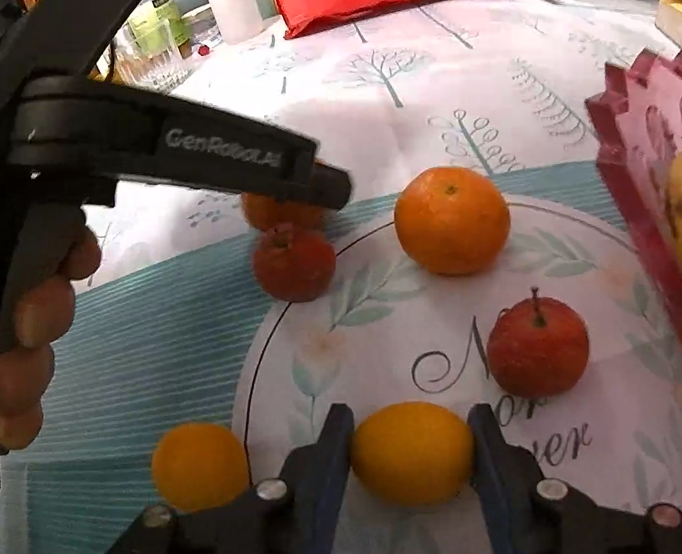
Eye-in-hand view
(1) With point 388,496 as zero, what's the depth of point 438,151? Tell me briefly.
Solution: Depth difference is 4.5 in.
(2) How far apart are point 438,151 and point 590,405 in real space, point to point? Tell me briefly.
Solution: roughly 6.2 in
(3) Which would the camera see as farther away: point 590,405 or point 596,49? Tell me briefly.
Solution: Probably point 596,49.
(4) I'd like the distance from the camera to point 341,339. Tell me briefly.
Solution: Estimated at 6.1 in.
(5) Depth estimate for point 339,152, please. Tell me briefly.
Solution: Roughly 9.1 in from the viewpoint.
